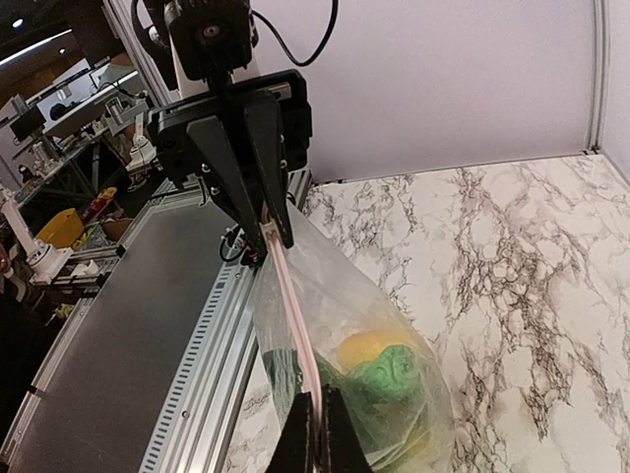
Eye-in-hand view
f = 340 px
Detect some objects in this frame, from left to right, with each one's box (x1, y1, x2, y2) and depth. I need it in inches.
- yellow plastic object: [36, 209, 85, 249]; 51.3 in
- yellow plastic object: [98, 187, 117, 200]; 103.4 in

